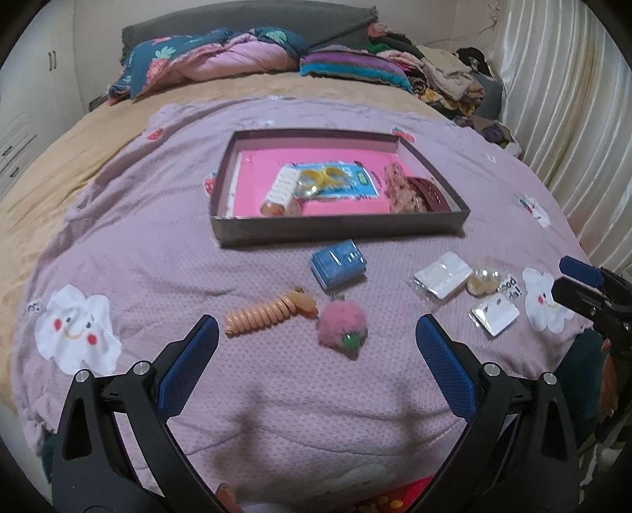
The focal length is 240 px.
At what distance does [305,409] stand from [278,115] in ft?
1.823

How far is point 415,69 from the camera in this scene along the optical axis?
4.080 feet

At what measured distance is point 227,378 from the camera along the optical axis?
156 mm

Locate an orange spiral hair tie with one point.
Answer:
[269, 312]

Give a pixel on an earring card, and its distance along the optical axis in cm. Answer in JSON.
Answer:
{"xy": [494, 316], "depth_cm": 20.0}

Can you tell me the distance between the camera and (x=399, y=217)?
0.242 m

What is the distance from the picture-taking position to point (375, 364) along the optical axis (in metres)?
0.171

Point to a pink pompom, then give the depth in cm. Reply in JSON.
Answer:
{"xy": [343, 328], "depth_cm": 16.5}

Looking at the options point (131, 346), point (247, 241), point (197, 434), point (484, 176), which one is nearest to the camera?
point (197, 434)

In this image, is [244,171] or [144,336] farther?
[244,171]

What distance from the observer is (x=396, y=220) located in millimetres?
245

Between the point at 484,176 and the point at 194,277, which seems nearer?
the point at 194,277

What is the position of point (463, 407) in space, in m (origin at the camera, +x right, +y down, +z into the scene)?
(0.049, 0.052, 0.057)

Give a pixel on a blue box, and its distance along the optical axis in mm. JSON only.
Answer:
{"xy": [338, 265], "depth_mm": 211}

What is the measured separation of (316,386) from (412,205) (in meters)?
0.221

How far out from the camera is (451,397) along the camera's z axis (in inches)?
2.66

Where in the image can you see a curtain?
(573,118)

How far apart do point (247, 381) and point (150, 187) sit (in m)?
0.308

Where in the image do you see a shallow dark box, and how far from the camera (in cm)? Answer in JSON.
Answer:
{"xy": [336, 229], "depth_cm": 24.1}

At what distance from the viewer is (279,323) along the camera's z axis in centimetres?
19.2

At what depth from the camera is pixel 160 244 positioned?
22.8 centimetres

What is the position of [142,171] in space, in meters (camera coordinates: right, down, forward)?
(-0.278, -0.130, 0.304)

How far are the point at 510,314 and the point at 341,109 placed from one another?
23.59 inches
